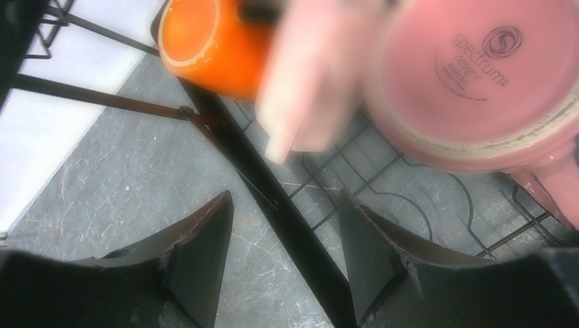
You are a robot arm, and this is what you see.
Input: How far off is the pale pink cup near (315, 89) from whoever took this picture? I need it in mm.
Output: 185 millimeters.
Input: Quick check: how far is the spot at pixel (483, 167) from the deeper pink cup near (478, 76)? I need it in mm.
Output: 35 millimeters.
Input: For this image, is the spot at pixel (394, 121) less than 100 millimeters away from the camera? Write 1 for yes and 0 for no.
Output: 0
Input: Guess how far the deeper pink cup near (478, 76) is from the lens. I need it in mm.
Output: 112 millimeters.
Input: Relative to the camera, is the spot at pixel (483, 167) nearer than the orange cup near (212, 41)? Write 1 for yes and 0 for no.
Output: 1
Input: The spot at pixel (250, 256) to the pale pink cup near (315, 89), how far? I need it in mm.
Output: 219 millimeters.
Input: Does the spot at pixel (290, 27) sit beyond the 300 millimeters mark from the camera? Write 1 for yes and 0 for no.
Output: 0
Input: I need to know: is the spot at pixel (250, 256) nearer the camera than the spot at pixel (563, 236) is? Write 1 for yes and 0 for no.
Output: 0
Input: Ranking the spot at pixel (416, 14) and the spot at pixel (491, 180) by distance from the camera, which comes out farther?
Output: The spot at pixel (491, 180).
